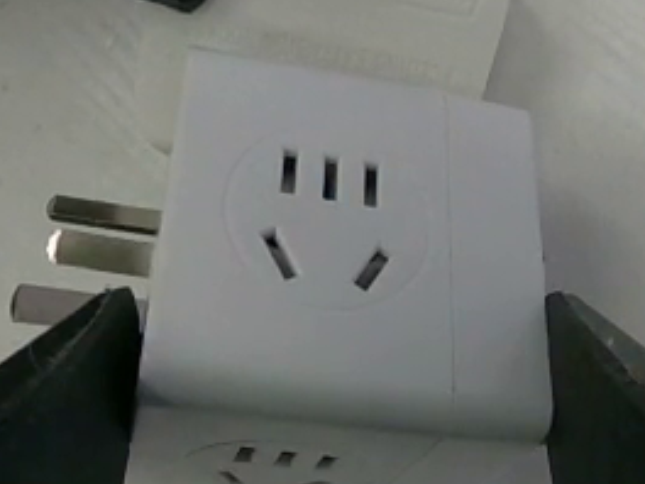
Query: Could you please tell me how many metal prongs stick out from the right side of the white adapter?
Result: The metal prongs stick out from the left side of the adapter in this view, and there are three of them.
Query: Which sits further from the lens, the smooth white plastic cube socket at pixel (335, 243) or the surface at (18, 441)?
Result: smooth white plastic cube socket at pixel (335, 243)
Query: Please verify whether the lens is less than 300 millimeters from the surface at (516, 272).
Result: yes
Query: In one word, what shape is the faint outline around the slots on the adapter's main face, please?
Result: Circle
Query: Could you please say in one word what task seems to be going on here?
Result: Grasping
